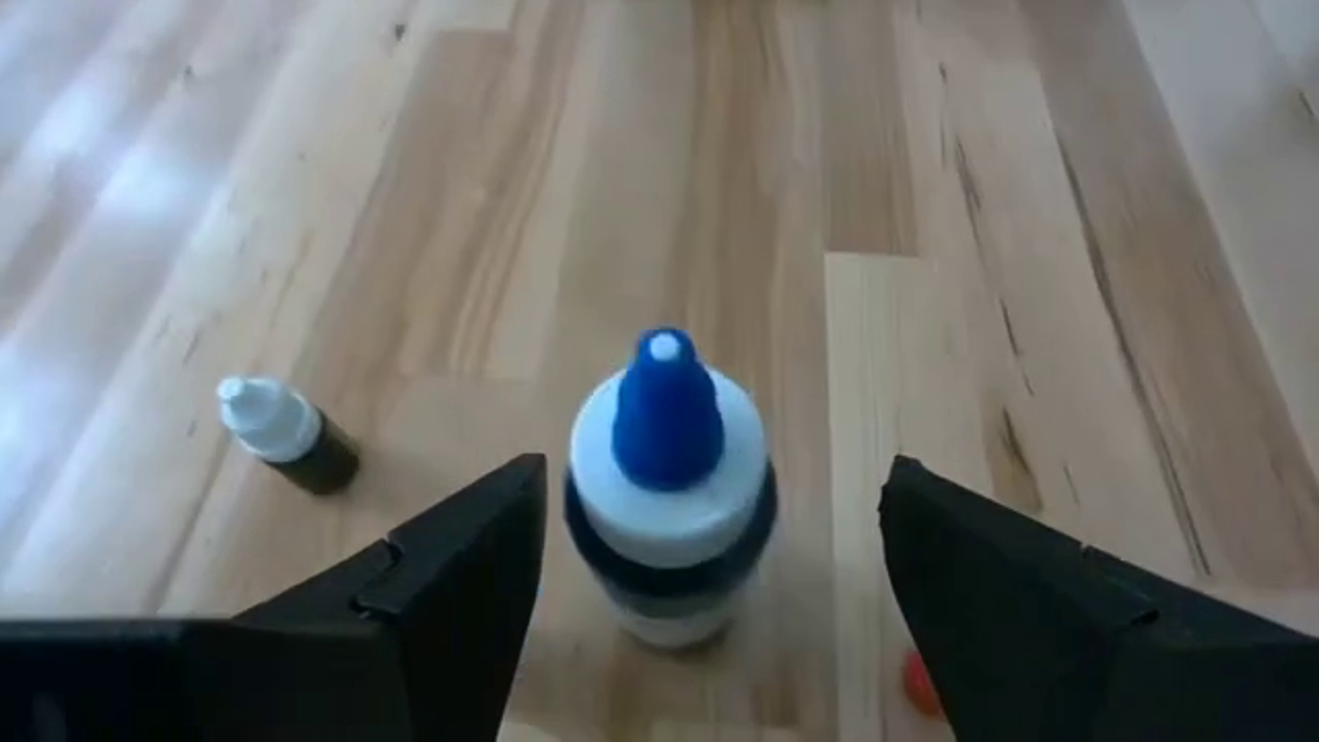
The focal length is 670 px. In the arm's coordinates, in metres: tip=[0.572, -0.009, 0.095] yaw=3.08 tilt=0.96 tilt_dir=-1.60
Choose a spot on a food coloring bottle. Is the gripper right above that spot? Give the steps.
Food coloring bottle: pixel (668, 506)
Spot straight below the gripper: (726, 492)
Offset right in the image: about -0.008 m
Offset up in the image: about -0.011 m
Image right, in the arm's axes = (cos(yaw), sin(yaw)) = (cos(3.08), sin(3.08)) = (-0.998, 0.062)
Image up, in the arm's axes = (-sin(yaw), cos(yaw)) = (-0.062, -0.998)
Move = offset right * image right + offset up * image up = -0.008 * (-0.998, 0.062) + (-0.011) * (-0.062, -0.998) = (0.009, 0.010) m
Goal = tip + move = (0.572, -0.009) + (0.009, 0.010) = (0.581, 0.001) m
Distance to move = sqrt(0.009^2 + 0.010^2) = 0.013 m
Lined up (within 0.02 m)? 0.013 < 0.02, so yes
